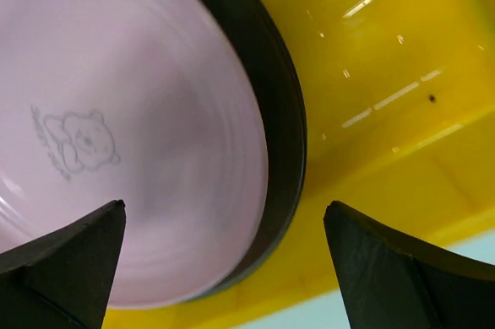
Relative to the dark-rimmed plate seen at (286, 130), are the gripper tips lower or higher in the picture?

lower

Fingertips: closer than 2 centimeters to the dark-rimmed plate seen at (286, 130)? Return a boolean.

false

